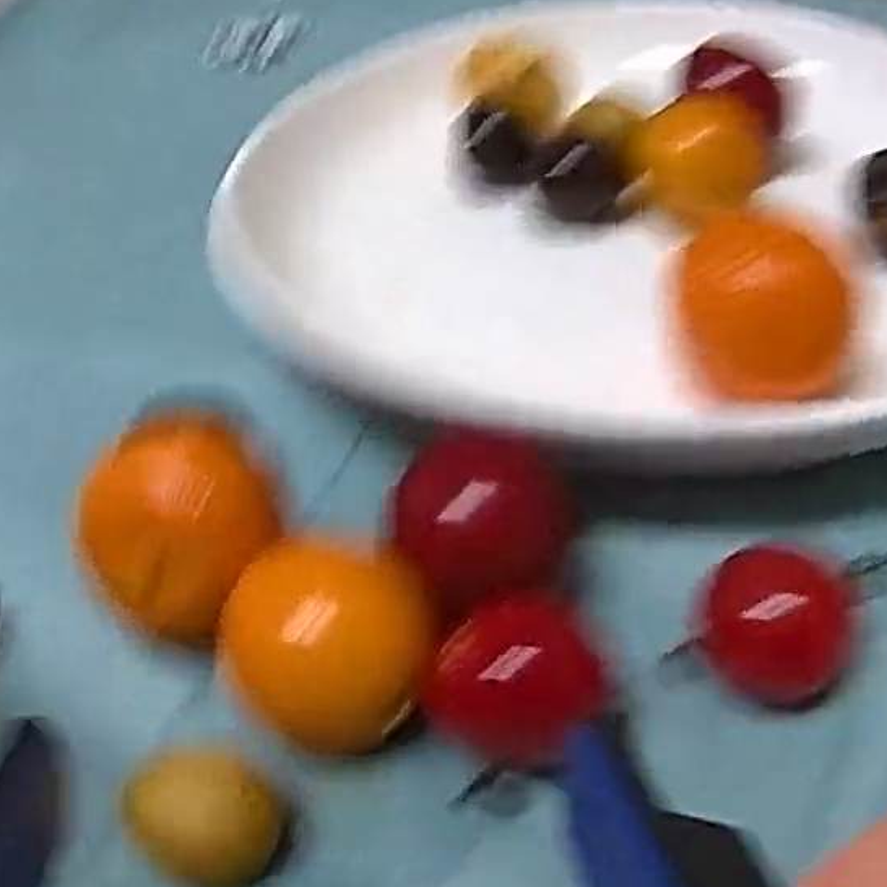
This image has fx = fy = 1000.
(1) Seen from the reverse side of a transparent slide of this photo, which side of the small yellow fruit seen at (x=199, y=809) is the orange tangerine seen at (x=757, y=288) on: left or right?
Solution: left
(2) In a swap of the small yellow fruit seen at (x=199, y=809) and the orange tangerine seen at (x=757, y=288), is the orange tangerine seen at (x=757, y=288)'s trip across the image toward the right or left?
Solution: left
